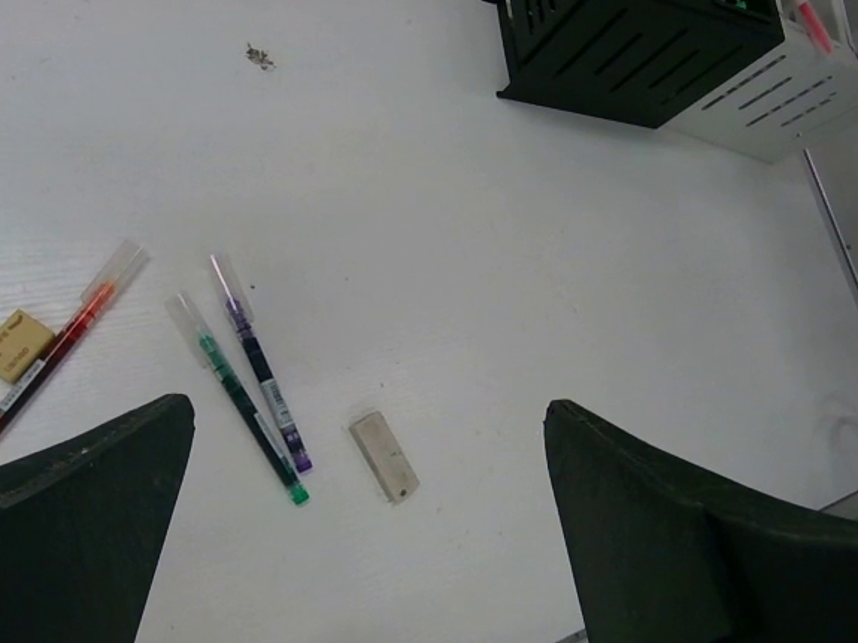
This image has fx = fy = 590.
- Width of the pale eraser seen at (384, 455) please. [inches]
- 0.9 inches.
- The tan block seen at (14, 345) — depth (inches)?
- 11.5 inches.
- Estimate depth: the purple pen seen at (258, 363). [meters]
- 0.345 meters.
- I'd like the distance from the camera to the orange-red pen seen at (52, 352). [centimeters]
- 30.4 centimeters.
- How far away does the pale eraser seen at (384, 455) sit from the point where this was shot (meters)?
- 0.359 meters.
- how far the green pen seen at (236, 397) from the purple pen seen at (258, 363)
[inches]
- 0.9 inches.
